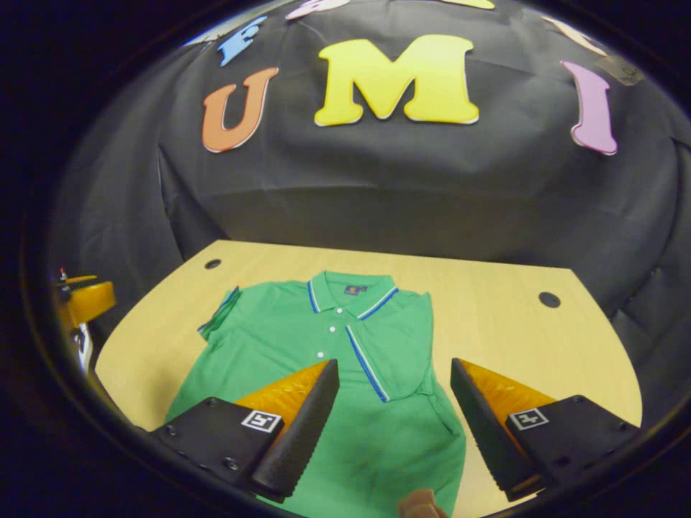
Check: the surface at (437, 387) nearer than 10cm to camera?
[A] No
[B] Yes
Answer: A
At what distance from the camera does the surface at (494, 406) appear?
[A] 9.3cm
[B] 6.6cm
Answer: B
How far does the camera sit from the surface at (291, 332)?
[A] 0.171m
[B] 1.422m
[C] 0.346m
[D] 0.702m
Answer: C
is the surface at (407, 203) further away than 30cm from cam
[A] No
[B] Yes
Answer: B
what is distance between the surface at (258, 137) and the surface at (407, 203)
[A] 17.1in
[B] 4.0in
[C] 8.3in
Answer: A
